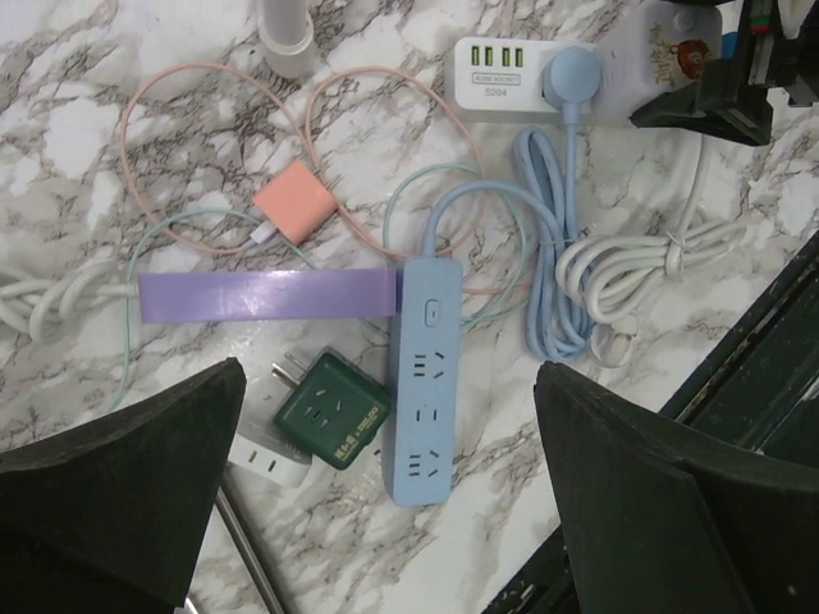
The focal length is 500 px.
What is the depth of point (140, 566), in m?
0.091
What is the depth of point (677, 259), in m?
0.349
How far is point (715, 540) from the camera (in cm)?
6.4
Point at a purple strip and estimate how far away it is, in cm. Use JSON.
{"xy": [342, 293], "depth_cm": 31.5}
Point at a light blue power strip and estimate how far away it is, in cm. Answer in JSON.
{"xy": [425, 339], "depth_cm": 34.1}
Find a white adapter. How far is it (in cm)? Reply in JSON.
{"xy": [493, 76], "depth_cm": 34.6}
